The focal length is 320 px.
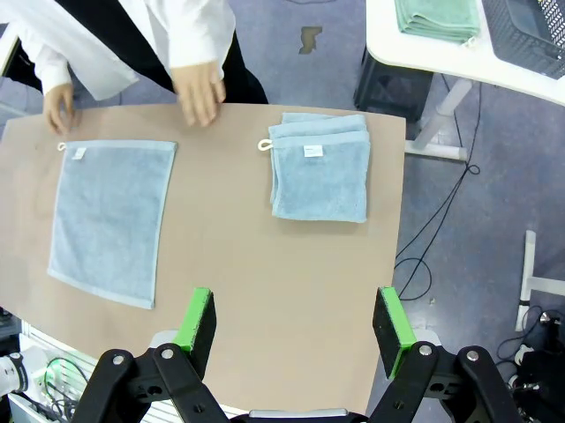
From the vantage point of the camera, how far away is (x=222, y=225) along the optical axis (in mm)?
586

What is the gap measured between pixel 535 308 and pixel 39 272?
2035mm

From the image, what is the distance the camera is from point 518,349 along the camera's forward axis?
1.212 metres

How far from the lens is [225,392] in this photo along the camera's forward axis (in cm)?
55.3

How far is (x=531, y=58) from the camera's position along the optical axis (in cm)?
48.6

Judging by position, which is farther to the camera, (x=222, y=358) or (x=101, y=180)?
(x=101, y=180)

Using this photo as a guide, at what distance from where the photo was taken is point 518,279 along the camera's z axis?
4.123ft

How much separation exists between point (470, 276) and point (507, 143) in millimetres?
713

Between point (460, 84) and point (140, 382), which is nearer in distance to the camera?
point (140, 382)

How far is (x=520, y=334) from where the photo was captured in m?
1.223

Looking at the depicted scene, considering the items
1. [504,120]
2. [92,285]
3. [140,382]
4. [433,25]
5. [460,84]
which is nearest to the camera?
[140,382]

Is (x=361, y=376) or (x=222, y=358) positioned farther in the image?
(x=222, y=358)

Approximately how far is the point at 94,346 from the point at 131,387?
2.281 feet

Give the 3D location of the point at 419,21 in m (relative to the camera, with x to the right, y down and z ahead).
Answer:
(0.274, -0.399, 0.518)

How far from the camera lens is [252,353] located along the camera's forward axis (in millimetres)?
553

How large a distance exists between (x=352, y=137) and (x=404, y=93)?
2.852ft

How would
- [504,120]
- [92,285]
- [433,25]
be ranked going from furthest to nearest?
[504,120] > [92,285] > [433,25]

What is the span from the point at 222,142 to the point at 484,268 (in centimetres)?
132.8

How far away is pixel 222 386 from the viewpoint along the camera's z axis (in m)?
0.556

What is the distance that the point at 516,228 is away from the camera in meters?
1.283

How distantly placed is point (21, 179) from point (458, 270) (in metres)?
1.727

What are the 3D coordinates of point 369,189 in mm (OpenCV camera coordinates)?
(151, -53, 553)

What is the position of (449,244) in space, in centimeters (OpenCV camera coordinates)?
(76.2, 12.0, 133.6)
